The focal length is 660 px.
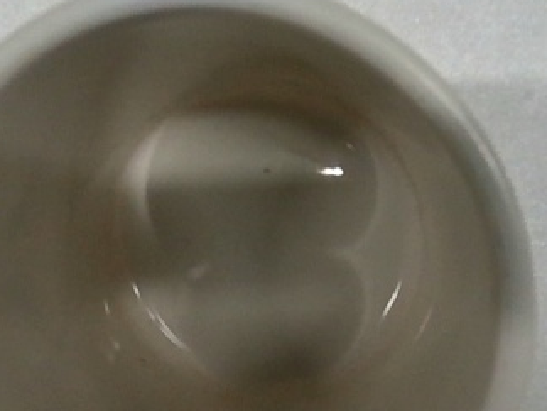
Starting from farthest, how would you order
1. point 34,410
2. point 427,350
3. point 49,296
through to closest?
point 427,350 → point 49,296 → point 34,410

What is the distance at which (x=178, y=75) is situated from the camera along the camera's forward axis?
0.480ft

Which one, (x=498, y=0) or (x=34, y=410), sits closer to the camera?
(x=34, y=410)

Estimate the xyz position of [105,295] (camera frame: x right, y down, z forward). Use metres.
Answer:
(-0.041, 0.022, 0.160)

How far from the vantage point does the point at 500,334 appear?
6.25 inches

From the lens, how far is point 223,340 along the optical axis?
0.564 ft

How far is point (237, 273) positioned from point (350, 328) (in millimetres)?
33

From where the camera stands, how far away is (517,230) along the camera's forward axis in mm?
154

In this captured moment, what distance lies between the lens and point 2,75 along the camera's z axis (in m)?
0.103

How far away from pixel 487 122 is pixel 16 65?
0.373 ft

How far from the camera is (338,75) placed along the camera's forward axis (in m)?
0.158

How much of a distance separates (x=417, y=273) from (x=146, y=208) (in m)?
0.071

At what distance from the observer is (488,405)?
151 millimetres

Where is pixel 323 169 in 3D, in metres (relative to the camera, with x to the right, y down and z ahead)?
(0.012, -0.009, 0.164)

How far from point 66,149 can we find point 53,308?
0.032m

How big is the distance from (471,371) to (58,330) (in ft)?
0.302

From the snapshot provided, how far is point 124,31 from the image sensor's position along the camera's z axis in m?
0.120

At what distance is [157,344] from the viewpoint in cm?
16.9

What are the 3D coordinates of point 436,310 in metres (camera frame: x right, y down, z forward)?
(0.040, 0.026, 0.158)

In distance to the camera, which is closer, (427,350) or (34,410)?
(34,410)

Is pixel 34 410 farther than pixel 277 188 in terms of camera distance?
No

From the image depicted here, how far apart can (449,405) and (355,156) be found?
6.2 cm

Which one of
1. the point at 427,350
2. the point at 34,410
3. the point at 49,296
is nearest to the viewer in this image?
the point at 34,410
